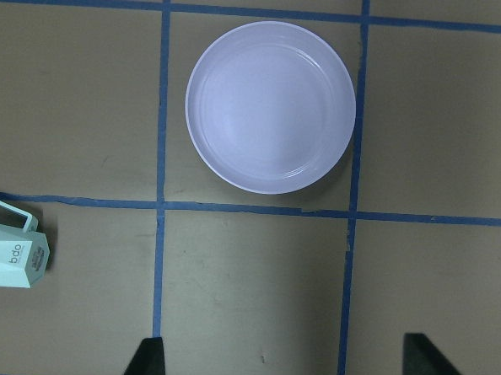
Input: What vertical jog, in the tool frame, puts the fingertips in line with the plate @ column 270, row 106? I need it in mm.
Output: up by 140
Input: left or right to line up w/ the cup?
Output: left
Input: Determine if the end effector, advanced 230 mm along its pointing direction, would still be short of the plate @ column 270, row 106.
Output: Yes
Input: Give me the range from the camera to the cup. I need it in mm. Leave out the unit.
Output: 432
